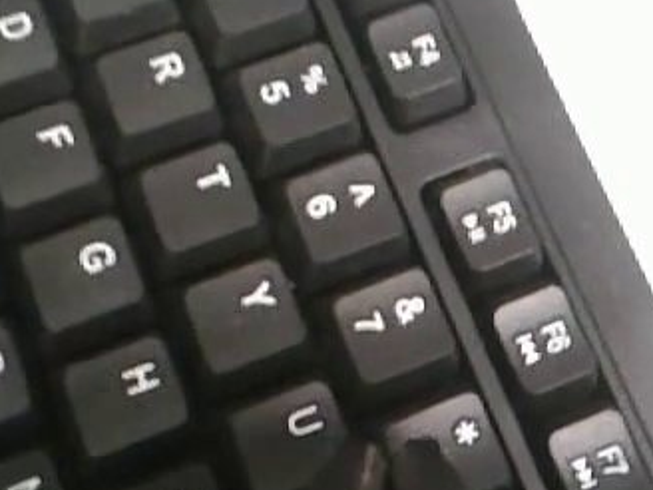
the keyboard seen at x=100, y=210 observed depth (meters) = 0.146
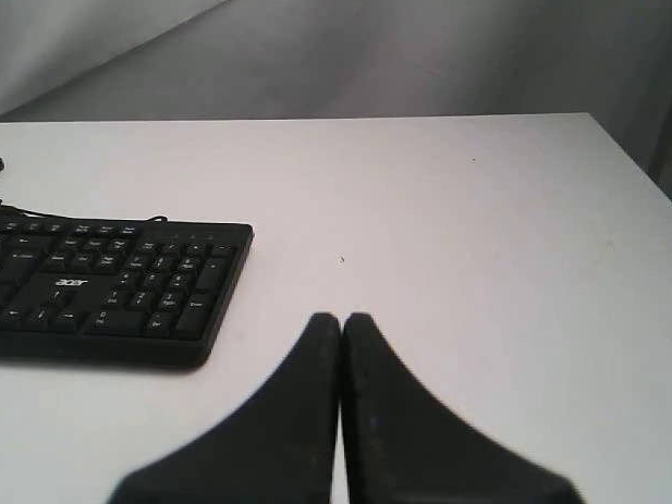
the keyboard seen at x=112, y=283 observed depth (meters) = 0.380
